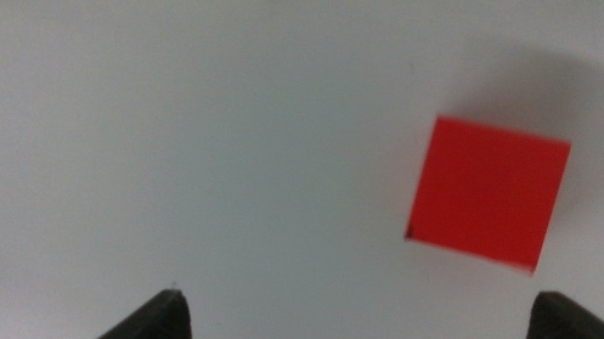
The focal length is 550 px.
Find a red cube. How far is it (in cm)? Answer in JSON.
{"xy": [487, 192], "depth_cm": 19.9}
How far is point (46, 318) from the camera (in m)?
0.298
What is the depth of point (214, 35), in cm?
26.7
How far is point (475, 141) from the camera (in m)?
0.199
